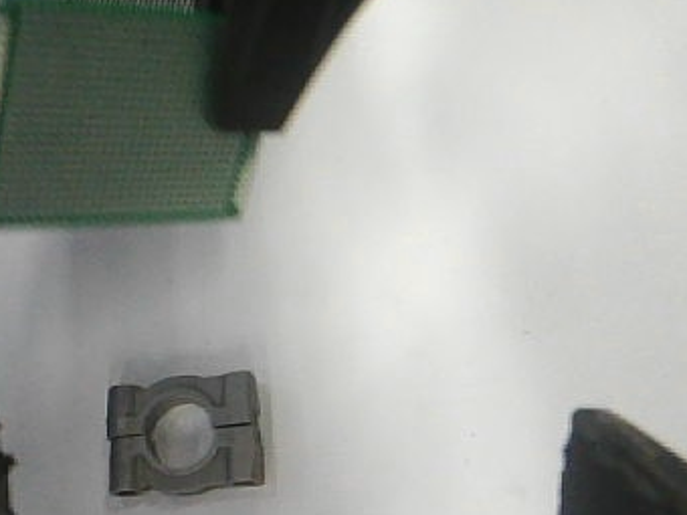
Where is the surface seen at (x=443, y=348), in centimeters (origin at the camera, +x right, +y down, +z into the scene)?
(3.4, 3.1, 34.6)

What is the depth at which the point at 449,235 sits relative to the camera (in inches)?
14.27

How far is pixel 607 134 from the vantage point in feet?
1.215

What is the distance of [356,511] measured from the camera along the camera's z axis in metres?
0.328

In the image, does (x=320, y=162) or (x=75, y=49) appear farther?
(x=320, y=162)

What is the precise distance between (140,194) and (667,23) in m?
0.226

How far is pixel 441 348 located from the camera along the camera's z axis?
34.6 centimetres

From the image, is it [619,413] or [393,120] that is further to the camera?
[393,120]

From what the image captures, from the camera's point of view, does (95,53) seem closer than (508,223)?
Yes

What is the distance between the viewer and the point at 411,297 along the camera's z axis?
13.98 inches

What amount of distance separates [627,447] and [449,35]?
12.31 inches

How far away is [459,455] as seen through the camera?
331mm

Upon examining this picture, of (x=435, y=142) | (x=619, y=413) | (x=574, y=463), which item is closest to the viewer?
(x=574, y=463)

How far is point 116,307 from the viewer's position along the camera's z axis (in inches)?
14.50

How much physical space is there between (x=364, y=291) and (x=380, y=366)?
29 millimetres

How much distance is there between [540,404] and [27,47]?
0.661ft

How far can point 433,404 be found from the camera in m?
0.339

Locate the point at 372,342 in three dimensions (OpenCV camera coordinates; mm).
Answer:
(10, 30, 350)

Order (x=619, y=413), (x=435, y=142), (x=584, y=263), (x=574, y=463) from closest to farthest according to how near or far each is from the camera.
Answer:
1. (x=574, y=463)
2. (x=619, y=413)
3. (x=584, y=263)
4. (x=435, y=142)

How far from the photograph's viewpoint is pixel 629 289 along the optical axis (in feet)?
1.135

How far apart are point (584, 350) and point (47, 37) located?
0.673 feet

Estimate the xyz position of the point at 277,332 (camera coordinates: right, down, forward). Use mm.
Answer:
(-24, 27, 356)

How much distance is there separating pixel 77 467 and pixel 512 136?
0.653ft
